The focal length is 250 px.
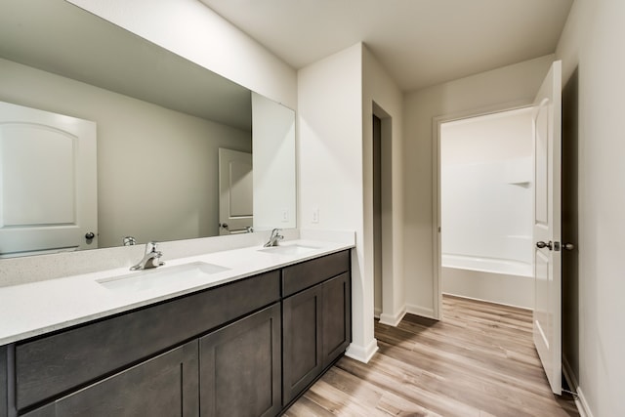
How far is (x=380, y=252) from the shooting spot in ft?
8.71

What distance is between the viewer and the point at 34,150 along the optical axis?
3.41 ft

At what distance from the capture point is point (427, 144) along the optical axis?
2.66 metres

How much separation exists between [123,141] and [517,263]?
4324 millimetres

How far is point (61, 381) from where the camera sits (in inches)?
26.9

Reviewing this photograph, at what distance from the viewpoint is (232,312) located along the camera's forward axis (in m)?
1.11

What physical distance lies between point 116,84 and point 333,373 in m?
2.16

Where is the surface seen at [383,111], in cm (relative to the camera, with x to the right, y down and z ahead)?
(65, -89, 234)

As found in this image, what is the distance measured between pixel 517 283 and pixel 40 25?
4.12 meters

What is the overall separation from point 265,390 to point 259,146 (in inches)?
62.6

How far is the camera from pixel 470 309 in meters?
2.77

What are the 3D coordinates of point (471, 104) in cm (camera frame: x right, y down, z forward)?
(153, -101, 245)

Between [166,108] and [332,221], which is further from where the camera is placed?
[332,221]

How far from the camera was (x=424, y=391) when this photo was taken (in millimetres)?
1581

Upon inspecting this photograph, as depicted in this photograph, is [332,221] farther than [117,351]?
Yes

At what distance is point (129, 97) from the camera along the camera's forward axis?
134 centimetres

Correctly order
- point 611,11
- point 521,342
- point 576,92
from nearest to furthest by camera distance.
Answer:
point 611,11, point 576,92, point 521,342

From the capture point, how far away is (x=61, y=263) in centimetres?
109

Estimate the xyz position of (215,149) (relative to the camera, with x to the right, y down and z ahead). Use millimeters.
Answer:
(-657, -396, 1716)

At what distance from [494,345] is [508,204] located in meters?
2.14

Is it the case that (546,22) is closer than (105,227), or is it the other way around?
(105,227)

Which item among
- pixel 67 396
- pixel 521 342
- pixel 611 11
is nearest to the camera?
pixel 67 396

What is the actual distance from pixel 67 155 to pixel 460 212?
422 cm
